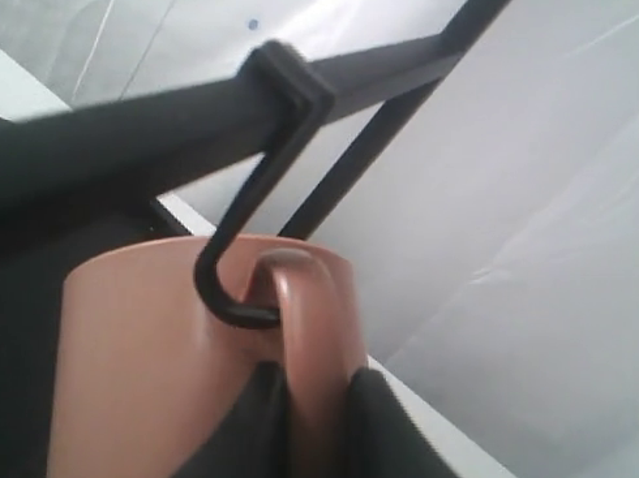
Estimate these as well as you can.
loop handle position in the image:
(x=308, y=332)
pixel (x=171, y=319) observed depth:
12.6 cm
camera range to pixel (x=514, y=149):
57.4 cm
